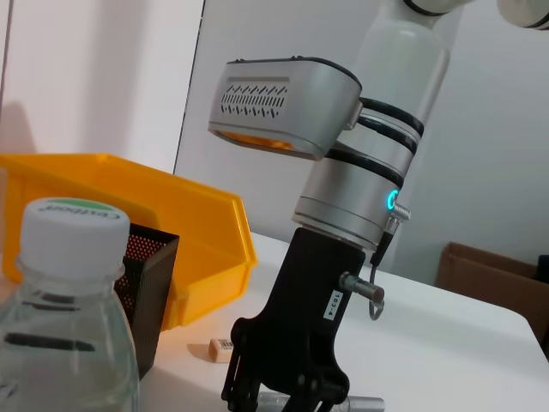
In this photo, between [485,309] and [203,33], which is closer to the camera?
[485,309]

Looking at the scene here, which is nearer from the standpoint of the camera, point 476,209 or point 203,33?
point 203,33

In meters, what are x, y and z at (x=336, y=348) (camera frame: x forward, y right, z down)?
(0.520, 0.067, 0.139)

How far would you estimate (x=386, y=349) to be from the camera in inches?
21.30

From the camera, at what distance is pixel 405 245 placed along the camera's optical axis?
9.045 feet

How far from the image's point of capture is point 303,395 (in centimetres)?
31.2

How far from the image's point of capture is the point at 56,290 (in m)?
0.16

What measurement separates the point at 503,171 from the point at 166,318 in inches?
98.90

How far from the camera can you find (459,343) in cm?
60.2

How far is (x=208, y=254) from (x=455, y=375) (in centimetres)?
27.3

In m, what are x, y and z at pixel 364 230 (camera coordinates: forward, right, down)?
(0.324, 0.059, 0.014)

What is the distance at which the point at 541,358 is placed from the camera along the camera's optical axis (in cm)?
61.5

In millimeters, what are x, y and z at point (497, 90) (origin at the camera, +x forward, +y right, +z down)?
(2524, 1091, -565)

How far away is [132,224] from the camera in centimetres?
40.1

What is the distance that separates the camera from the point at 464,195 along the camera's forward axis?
264.7 cm

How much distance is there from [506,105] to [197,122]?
2090mm

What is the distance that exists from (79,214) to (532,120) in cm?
273.1

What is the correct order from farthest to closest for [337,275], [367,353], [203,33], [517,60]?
[517,60] → [203,33] → [367,353] → [337,275]

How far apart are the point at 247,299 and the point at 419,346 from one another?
194 millimetres

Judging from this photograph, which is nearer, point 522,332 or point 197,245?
point 197,245

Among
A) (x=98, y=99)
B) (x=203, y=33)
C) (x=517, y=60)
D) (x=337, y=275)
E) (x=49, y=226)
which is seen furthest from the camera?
(x=517, y=60)

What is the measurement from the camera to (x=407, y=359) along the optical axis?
532 millimetres

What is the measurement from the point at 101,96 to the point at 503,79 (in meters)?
2.32
